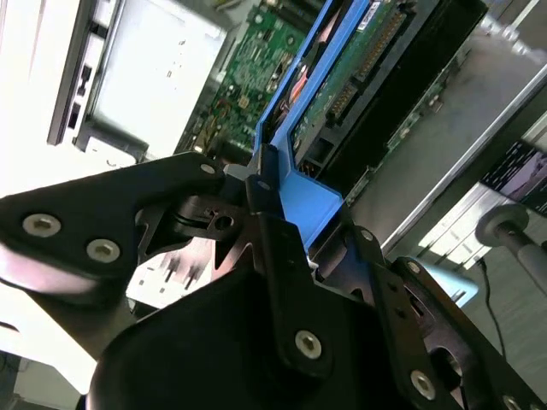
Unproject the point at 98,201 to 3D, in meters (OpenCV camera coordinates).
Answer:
(-0.040, 0.000, 0.078)

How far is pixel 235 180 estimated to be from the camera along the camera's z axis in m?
0.119

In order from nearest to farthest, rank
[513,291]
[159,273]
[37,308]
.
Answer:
[37,308], [159,273], [513,291]

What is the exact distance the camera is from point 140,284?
2.022ft

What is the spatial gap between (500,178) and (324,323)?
0.527 metres

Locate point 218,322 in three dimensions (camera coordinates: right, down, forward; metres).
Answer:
(-0.011, 0.024, 0.068)

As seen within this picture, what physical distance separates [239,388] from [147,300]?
0.637 metres

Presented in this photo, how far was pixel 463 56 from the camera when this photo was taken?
1.337ft

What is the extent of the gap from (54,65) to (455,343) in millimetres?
317

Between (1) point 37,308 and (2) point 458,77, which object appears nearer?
(1) point 37,308

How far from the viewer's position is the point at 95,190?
8.0 centimetres

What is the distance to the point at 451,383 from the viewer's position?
0.094 m

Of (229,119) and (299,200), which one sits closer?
(299,200)

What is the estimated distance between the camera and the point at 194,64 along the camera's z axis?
0.274 metres

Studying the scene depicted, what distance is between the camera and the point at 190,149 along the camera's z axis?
429mm

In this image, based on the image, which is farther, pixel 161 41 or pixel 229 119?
pixel 229 119

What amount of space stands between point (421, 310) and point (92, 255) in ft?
0.319

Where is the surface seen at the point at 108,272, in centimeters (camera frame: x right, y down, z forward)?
(-3.1, 1.3, 6.4)

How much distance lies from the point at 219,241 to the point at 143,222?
0.027 m

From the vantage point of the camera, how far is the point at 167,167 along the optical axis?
0.330ft

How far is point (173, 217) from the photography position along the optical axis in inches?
4.04

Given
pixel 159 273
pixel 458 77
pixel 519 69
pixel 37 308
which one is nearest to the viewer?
pixel 37 308

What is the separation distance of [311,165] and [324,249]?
0.034 metres
